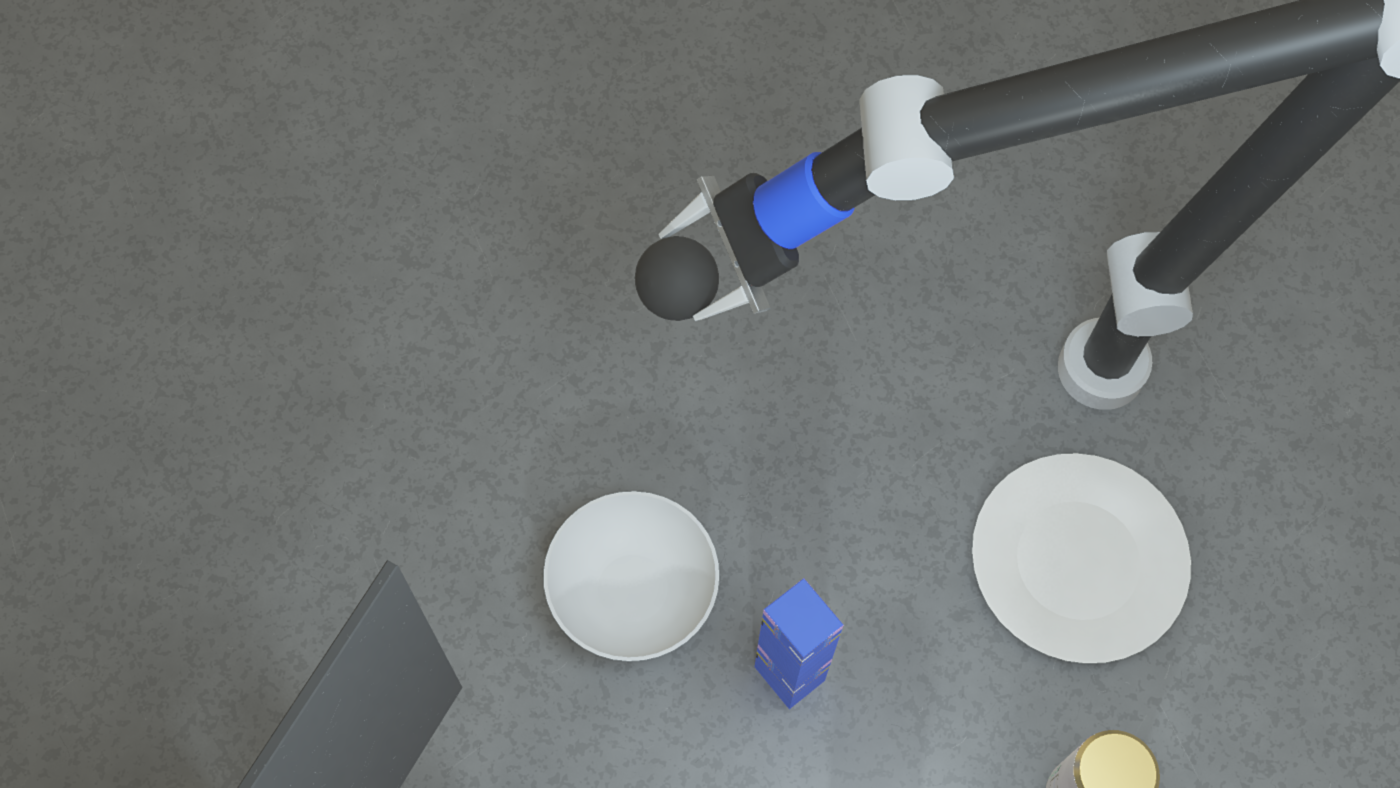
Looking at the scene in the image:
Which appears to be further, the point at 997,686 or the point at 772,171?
the point at 772,171

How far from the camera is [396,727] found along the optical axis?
122.1 cm

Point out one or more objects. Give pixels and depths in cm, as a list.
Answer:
- plate (1081,558): 152.2 cm
- bowl (631,576): 151.2 cm

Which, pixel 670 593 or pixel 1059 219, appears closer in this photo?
pixel 670 593

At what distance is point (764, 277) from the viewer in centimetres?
131.1

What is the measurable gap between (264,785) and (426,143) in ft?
2.67

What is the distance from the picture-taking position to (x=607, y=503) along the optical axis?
1500mm

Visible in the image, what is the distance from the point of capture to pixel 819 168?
1.25 meters

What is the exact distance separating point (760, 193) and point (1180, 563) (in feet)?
1.72

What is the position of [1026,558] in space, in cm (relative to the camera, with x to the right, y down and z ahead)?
(28.5, 14.3, 152.1)

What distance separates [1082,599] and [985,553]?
9.2 centimetres

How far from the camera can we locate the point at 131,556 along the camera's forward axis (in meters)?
1.52

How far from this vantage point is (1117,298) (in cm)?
141.5

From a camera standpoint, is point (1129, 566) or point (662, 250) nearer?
point (662, 250)

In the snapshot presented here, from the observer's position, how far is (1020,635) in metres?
1.48

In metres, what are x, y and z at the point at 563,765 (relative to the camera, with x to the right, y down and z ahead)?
(-0.114, 0.310, 1.454)

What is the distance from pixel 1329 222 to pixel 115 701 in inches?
46.53

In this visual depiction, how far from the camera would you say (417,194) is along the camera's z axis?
1.66 metres
